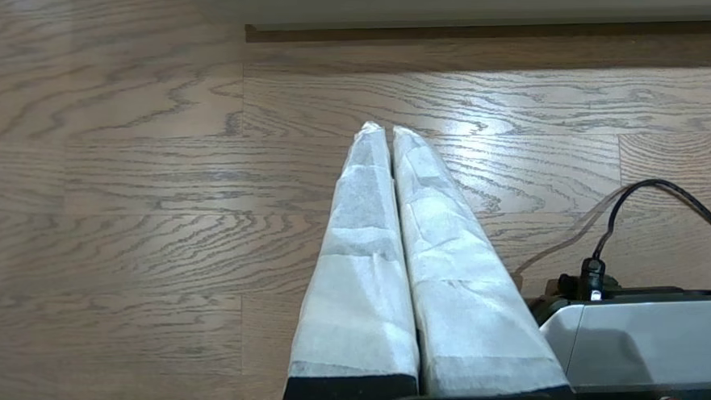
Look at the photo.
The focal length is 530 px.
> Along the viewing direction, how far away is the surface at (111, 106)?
35.2 in
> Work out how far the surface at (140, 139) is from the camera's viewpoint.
35.1 in
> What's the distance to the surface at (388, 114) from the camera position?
34.6 in
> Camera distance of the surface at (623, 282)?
33.8 in
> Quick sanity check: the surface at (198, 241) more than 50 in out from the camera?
No
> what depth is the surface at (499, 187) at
34.4 in
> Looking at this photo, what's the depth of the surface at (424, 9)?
31.2 in
